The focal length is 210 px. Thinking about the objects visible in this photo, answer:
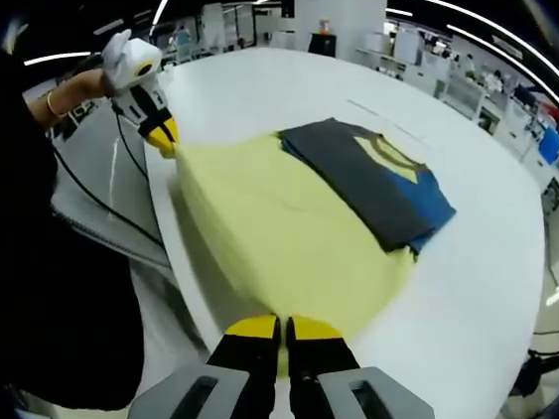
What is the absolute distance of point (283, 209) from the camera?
262mm

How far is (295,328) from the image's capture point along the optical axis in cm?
9.0

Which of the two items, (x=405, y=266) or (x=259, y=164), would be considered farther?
(x=259, y=164)

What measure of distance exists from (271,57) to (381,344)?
147.9 centimetres

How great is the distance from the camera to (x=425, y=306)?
0.183m

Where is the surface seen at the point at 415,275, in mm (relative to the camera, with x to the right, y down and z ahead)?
(166, 79, 209)

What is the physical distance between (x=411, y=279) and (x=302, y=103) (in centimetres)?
49.3

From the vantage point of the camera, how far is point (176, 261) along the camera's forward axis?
0.232 m

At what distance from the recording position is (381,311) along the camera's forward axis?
186 millimetres

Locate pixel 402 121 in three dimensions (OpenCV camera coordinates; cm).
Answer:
(34.0, -24.7, 47.7)

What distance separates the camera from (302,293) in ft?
0.629

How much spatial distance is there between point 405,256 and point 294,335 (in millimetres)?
201

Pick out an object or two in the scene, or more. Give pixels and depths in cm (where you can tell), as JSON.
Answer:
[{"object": "worktop", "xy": [488, 249]}, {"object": "garment", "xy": [278, 231], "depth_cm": 24.0}]

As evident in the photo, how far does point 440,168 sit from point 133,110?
1.840 feet

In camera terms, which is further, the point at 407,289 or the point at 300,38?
the point at 300,38

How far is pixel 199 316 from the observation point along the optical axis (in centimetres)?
18.9

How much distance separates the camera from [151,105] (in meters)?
0.240
